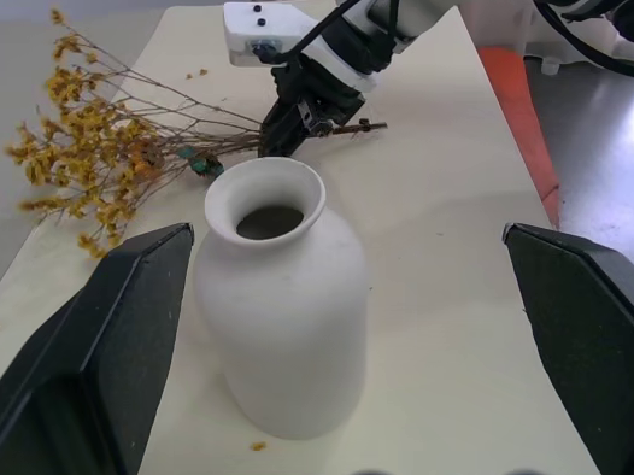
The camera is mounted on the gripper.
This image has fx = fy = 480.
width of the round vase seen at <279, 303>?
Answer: 7 cm
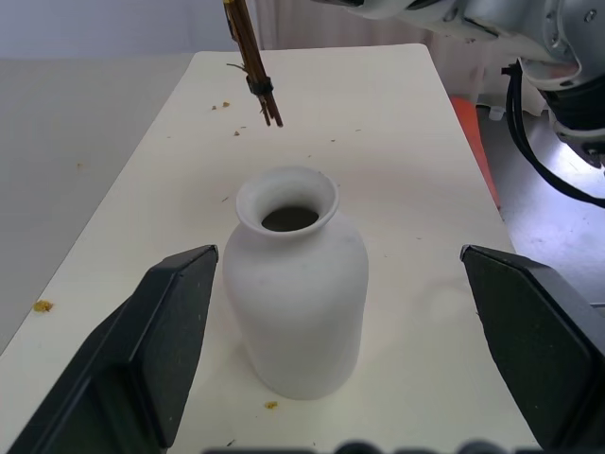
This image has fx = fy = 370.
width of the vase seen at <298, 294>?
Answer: 7 cm
